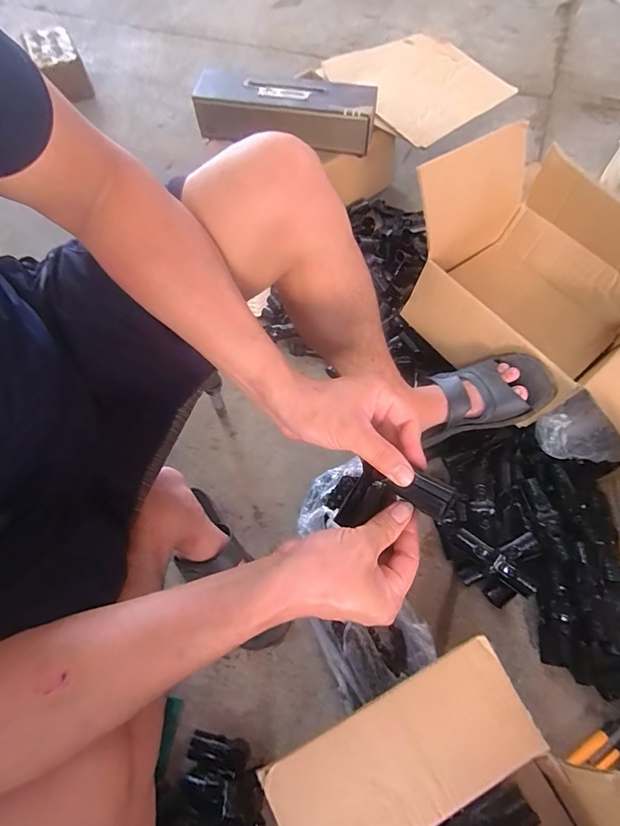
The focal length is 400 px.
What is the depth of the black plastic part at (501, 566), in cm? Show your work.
Edges: (460, 548), (537, 548)
Actual size ≈ 11.8 cm
Size in pixels = 537 - 460 = 77 px
Distance = focal length · actual size / size in pixels = 400 · 11.8 / 77 = 61.3 cm
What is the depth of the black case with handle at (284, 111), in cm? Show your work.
Edges: (192, 101), (374, 120)
Actual size ≈ 38.3 cm
Size in pixels = √((374 - 192)² + (120 - 101)²) = 183 px
Distance = focal length · actual size / size in pixels = 400 · 38.3 / 183 = 83.7 cm
